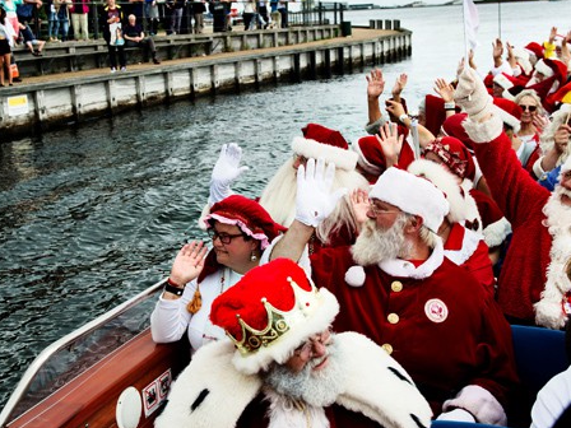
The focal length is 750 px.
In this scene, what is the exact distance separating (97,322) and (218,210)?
2.17 feet

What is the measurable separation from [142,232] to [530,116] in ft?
18.3

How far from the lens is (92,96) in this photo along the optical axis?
18.7 meters

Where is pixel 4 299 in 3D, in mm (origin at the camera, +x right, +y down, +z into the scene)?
(-2877, 881, 7573)

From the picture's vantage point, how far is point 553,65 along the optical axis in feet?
30.0

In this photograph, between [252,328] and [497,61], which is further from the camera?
[497,61]

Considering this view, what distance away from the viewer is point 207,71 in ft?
76.9

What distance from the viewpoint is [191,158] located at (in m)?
14.9

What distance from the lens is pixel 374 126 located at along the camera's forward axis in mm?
5271

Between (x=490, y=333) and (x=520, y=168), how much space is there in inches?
51.3

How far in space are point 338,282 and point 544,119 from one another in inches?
150

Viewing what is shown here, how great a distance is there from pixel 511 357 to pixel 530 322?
71 centimetres

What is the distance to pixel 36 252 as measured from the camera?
353 inches

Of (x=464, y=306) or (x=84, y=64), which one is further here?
(x=84, y=64)

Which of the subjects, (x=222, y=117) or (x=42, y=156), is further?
(x=222, y=117)

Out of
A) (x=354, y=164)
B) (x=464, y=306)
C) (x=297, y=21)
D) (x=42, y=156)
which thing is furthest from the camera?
(x=297, y=21)

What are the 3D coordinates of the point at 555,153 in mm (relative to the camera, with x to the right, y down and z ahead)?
(1673, -376, 4750)

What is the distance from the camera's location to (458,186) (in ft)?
12.2

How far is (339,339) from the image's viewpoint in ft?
6.97

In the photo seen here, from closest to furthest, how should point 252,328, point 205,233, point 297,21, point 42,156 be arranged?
1. point 252,328
2. point 205,233
3. point 42,156
4. point 297,21

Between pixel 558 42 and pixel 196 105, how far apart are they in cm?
1088

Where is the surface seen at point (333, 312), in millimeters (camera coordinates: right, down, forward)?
(128, 267, 2035)

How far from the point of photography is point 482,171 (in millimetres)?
3909
